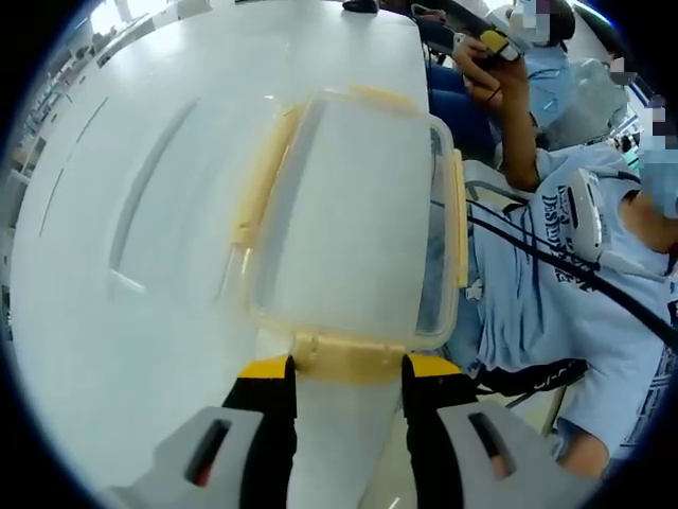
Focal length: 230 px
Query: Next, the distance between the spot at (226, 263) and the spot at (399, 389). In centimeters, please. Reply in plain English.
Result: It's about 14.3 cm.
Query: i need the depth for the spot at (448, 138)
In centimeters, please. Reply in plain English.
Result: It's about 17.1 cm away.
Query: If I'm looking through this camera, how far away is the spot at (282, 189)? In centimeters, please. Reply in plain English.
Result: 14.8 cm or so.
Query: How far is the spot at (455, 291) from where the picture was taken? In centimeters, please. Reply in plain English.
Result: Estimated at 13.6 cm.
Query: Depth estimate for the spot at (399, 389), please. In centimeters, please. Reply in plain English.
Result: Looks like 12.8 cm.
Query: I want to know how far the spot at (397, 241) is from the camera. In centimeters, please. Reply in plain English.
Result: 15.1 cm or so.
Query: The spot at (226, 263) — depth? In centimeters, please. Reply in plain English.
Result: It's 13.1 cm away.
Query: Give me the range from the camera to the spot at (340, 231). In centimeters, please. Reply in plain English.
Result: 14.7 cm or so.
